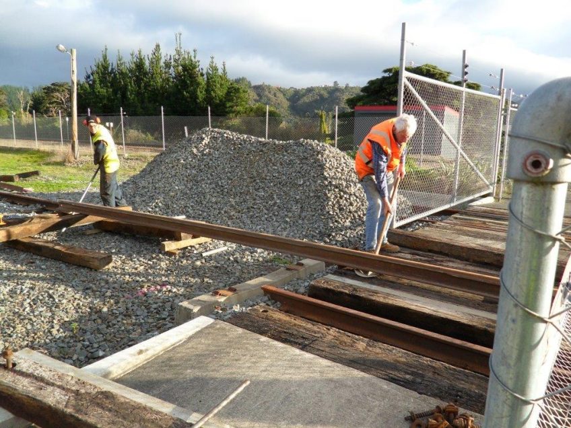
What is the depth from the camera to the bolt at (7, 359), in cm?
266.6
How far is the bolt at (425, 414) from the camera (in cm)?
271.9
